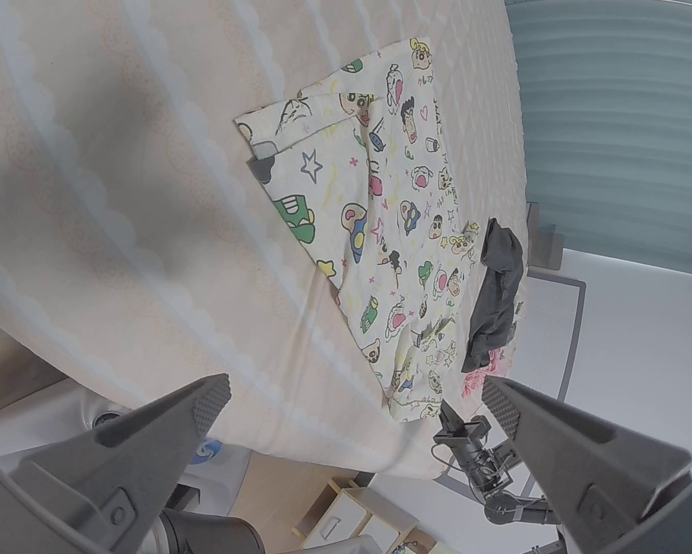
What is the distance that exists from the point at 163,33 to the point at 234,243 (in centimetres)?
15.5

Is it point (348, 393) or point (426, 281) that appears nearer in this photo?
point (348, 393)

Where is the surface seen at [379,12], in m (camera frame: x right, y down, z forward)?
(0.038, -0.314, 0.229)

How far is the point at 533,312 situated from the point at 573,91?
131.5 cm

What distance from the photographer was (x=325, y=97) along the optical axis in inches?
7.94

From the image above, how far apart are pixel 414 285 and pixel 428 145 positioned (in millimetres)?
218

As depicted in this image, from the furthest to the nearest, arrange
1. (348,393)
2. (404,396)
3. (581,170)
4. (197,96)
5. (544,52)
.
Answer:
1. (581,170)
2. (544,52)
3. (404,396)
4. (348,393)
5. (197,96)

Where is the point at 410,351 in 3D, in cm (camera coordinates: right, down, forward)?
(10.5, 12.2, 42.8)

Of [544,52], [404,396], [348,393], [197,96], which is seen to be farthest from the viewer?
[544,52]

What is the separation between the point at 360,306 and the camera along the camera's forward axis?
0.295 metres

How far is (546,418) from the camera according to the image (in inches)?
2.29

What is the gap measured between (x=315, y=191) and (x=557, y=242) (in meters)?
2.208

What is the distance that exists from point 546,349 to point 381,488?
1.250m

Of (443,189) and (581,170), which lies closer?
(443,189)

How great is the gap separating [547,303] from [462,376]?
1123 mm

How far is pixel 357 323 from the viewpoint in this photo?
1.008 ft

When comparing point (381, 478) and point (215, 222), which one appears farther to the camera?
point (381, 478)

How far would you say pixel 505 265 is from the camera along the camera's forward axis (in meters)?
0.746

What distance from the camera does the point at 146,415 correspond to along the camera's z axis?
0.186ft

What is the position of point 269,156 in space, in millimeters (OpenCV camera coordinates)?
(-56, -86, 179)

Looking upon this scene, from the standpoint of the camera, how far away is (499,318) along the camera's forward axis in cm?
78.8

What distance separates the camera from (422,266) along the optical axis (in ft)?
1.396

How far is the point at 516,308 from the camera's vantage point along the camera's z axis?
3.292 ft
